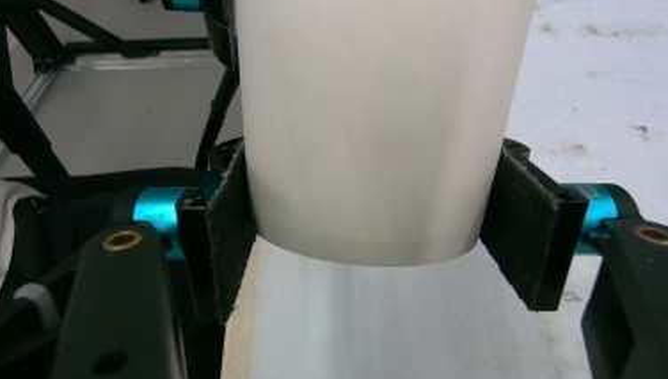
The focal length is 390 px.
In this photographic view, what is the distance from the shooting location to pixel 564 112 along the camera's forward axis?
274mm

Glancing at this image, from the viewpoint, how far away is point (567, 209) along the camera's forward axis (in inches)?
2.82

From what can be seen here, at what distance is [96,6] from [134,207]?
225.7cm

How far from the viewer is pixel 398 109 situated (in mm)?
70

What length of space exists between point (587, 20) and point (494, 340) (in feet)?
1.023

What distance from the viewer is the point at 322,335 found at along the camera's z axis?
0.627ft

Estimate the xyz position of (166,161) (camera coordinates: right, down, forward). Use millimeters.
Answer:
(-508, -86, 1164)

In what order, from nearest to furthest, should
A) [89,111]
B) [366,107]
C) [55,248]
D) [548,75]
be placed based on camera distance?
[366,107] → [548,75] → [55,248] → [89,111]

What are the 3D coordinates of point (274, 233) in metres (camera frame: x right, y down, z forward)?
(-0.014, 0.010, 0.089)

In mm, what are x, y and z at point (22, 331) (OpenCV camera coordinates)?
(-50, 23, 62)

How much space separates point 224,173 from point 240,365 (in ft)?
0.438

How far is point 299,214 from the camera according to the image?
0.083 metres

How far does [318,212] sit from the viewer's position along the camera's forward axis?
0.081 metres

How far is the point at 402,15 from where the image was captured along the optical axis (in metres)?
0.064

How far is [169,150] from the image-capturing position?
1.192 m

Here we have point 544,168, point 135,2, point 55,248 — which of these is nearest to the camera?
point 544,168

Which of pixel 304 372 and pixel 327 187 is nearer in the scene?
pixel 327 187

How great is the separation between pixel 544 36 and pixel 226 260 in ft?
1.164

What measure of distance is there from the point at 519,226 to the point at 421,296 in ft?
0.413

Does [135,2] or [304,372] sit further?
[135,2]

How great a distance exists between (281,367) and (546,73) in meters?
0.285

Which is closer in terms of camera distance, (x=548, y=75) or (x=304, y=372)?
(x=304, y=372)

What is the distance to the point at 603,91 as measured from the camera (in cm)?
28.5
